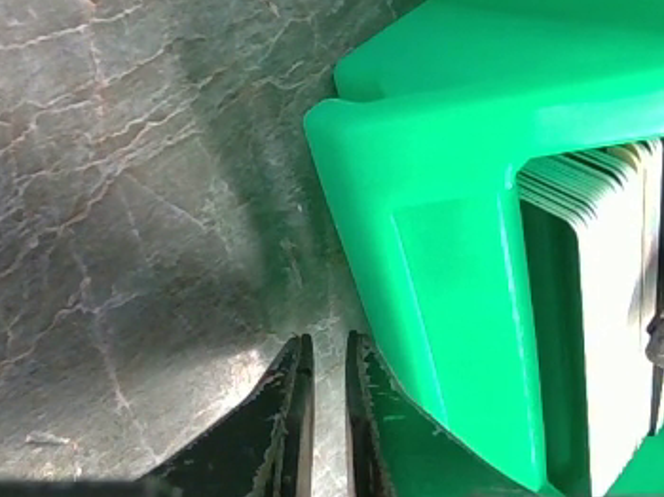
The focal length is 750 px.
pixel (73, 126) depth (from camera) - 0.109 m.
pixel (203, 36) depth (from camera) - 0.120 m.
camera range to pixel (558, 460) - 0.160 m.
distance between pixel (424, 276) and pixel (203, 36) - 0.052 m.
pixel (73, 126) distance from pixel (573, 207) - 0.077 m.
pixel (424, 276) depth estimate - 0.122 m.
